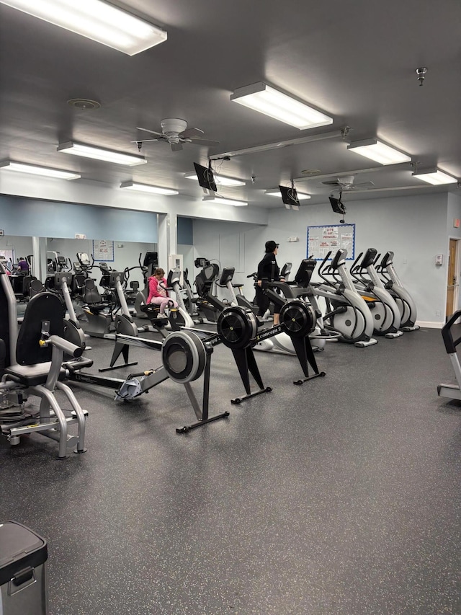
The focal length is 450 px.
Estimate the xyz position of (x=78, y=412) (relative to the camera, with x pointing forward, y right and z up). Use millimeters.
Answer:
(3242, -1104, -766)

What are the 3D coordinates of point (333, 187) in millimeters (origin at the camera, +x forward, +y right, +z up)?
(8625, 2003, 2331)

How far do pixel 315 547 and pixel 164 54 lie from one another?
3.30 meters

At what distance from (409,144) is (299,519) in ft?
16.1

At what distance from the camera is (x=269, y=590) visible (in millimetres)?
1862

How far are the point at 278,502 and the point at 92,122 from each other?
425cm

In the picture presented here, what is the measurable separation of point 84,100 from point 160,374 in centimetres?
265

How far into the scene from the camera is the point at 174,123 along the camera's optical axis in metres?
4.73

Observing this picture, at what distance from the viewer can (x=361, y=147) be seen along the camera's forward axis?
18.0 ft

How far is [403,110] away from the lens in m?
4.42

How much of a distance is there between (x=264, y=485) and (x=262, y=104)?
3255 millimetres

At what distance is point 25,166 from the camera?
6871 millimetres

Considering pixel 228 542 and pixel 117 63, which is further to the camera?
pixel 117 63

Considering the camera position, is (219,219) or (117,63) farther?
(219,219)

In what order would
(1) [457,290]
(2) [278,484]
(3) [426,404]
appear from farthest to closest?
(1) [457,290] > (3) [426,404] > (2) [278,484]

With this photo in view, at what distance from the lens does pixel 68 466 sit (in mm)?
3027

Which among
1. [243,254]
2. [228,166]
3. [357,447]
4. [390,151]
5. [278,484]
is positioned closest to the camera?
[278,484]

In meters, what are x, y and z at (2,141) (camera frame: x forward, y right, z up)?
(5.58, -2.86, 2.08)

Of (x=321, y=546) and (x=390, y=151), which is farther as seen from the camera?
(x=390, y=151)

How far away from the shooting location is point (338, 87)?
384cm

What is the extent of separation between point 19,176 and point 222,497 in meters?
6.82

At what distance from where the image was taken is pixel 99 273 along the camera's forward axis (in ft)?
33.8

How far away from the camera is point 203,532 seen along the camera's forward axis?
2.28 m
